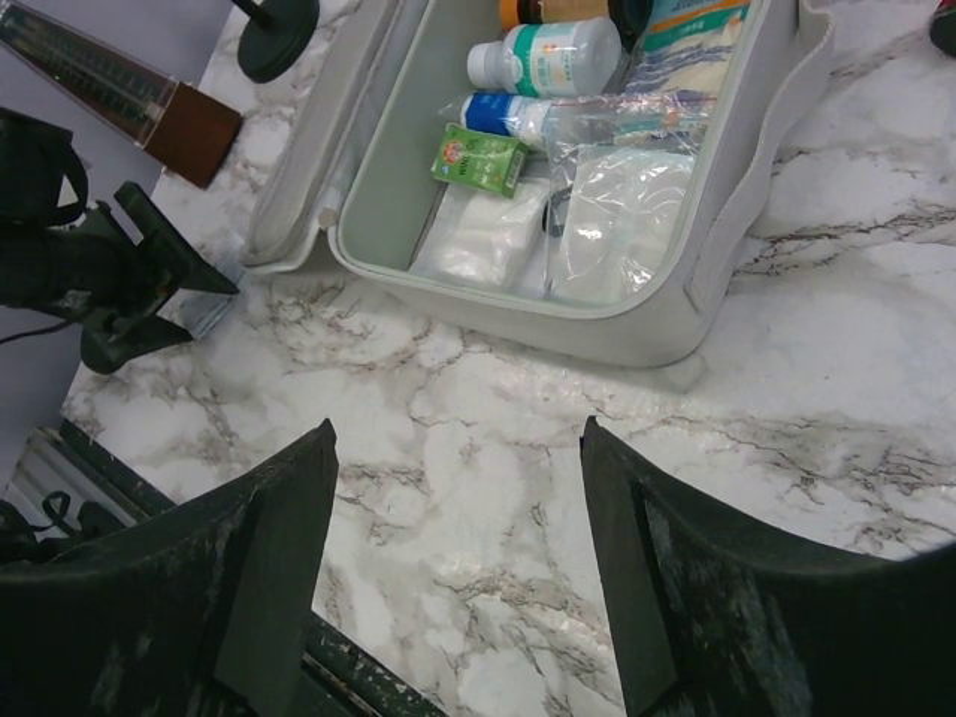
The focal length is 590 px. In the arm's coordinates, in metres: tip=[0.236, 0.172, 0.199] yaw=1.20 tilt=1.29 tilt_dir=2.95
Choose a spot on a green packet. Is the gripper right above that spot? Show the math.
Green packet: at (480, 160)
Going straight down, the gripper lands at: (662, 511)
Gap right in the picture ≈ -0.075 m
Gap up in the picture ≈ 0.218 m
Picture right, in the arm's axes = (cos(yaw), sin(yaw)) = (cos(1.20), sin(1.20)) = (0.362, 0.932)
Picture up, in the arm's axes = (-sin(yaw), cos(yaw)) = (-0.932, 0.362)
Move = gap right × picture right + gap up × picture up = -0.075 × (0.362, 0.932) + 0.218 × (-0.932, 0.362) = (-0.230, 0.009) m
Target = tip + move = (0.236, 0.172) + (-0.230, 0.009) = (0.006, 0.181) m
Length of the move = √((-0.230)² + 0.009²) = 0.230 m
Lined up (within 0.02 m)? 0.230 ≥ 0.02, so no
